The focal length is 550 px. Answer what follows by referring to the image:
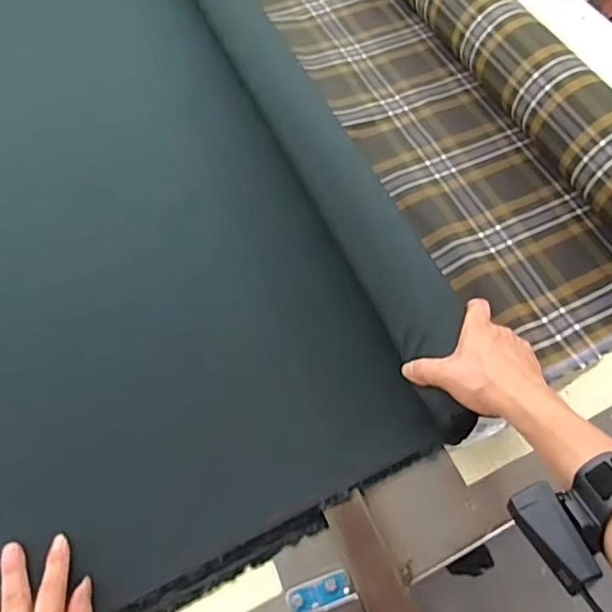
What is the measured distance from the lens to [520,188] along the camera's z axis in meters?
0.736

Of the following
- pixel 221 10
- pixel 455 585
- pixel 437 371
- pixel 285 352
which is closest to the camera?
pixel 437 371

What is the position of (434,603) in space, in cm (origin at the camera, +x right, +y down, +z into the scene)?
(30.0, 67.6, 129.0)

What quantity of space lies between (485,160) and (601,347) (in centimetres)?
31.3

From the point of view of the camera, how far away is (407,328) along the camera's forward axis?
0.570 meters

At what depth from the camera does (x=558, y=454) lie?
0.417 m

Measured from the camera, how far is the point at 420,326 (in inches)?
22.07

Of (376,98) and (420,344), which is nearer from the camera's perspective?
(420,344)

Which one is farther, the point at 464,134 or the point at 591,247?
the point at 464,134

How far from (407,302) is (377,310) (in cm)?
4.2

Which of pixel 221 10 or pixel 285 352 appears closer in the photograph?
pixel 285 352

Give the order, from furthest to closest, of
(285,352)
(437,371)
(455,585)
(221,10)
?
(455,585), (221,10), (285,352), (437,371)

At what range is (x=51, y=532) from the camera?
1.880 ft

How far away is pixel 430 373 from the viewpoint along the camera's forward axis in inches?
20.72

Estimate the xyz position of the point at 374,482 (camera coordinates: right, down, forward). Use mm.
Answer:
(72, 178, 568)

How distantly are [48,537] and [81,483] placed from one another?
0.054 m

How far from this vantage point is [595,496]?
38.0 cm

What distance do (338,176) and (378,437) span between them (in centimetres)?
30.2

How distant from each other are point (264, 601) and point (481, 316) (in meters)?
0.334

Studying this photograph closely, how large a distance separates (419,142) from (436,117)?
0.066 m

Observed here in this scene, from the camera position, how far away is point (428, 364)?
0.533 metres

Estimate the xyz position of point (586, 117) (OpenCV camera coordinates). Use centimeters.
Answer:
(36.1, -24.3, 66.1)

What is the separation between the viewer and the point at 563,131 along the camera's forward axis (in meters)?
0.677
